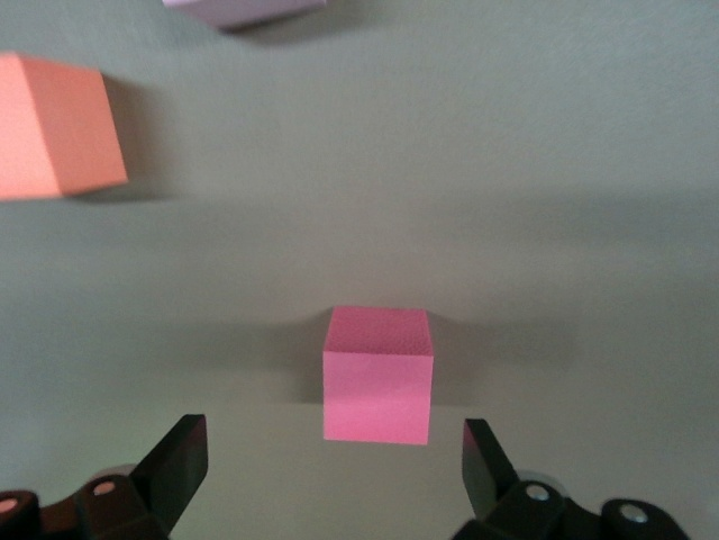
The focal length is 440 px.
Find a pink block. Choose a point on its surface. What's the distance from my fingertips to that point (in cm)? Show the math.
Where the fingertips would meet: pixel (335, 439), depth ≈ 16.4 cm
Pink block: pixel (379, 375), depth ≈ 23.2 cm
Forward = object depth − fingertip depth = 23.2 − 16.4 = 6.8 cm
Right of the fingertips ≈ 1.9 cm
Down from the fingertips ≈ -0.9 cm
Distance = √(forward² + right² + down²) = √(6.8² + 1.9² + (-0.9)²) = 7.1 cm
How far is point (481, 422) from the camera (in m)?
0.144
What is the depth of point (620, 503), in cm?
10.0
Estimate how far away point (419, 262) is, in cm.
27.2
